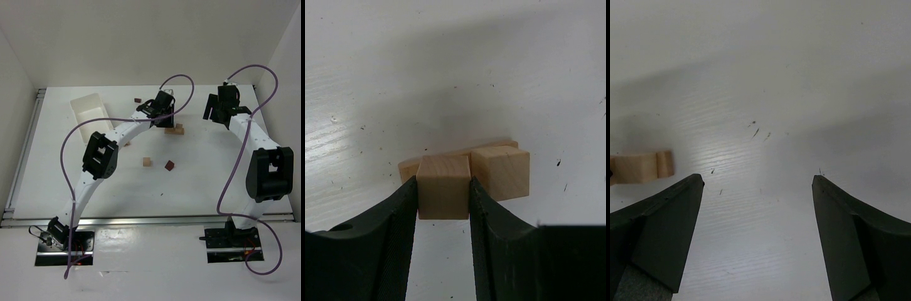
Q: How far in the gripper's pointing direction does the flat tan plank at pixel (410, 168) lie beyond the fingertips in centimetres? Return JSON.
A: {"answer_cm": 1.6}
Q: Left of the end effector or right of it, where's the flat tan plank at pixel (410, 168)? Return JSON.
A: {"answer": "left"}
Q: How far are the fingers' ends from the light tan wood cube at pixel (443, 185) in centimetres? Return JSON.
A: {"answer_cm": 1.6}
